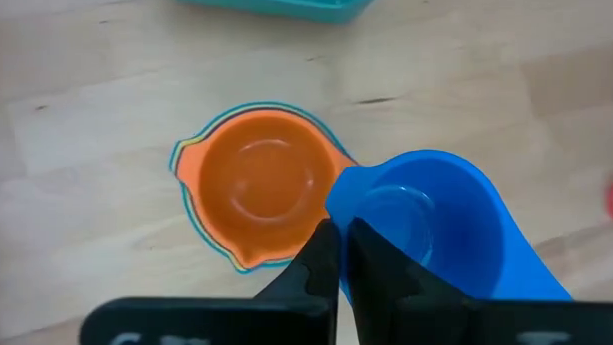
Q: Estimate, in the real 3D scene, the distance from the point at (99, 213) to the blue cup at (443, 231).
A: Roughly 20.6cm.
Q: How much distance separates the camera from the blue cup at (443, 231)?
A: The camera is 13.2cm from the blue cup at (443, 231).
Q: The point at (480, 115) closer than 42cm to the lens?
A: yes
